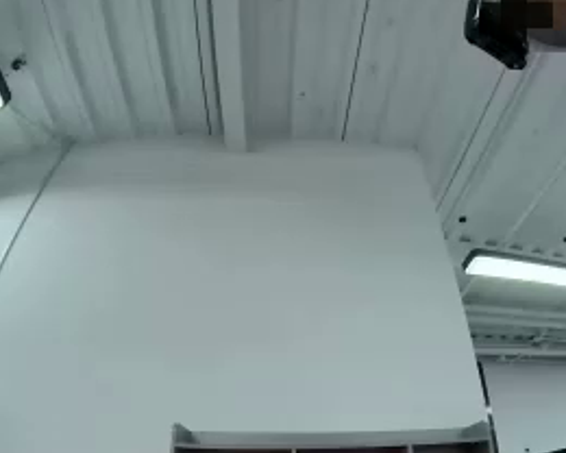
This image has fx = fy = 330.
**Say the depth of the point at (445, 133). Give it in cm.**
I'd estimate 191.0 centimeters.

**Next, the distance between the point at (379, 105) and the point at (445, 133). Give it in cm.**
Straight line: 43.6 centimeters.

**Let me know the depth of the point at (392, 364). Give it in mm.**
About 987 millimeters.

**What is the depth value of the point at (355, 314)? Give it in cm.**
I'd say 113.5 centimeters.

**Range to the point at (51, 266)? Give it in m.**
Close to 1.372 meters.

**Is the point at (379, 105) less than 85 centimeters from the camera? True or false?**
false

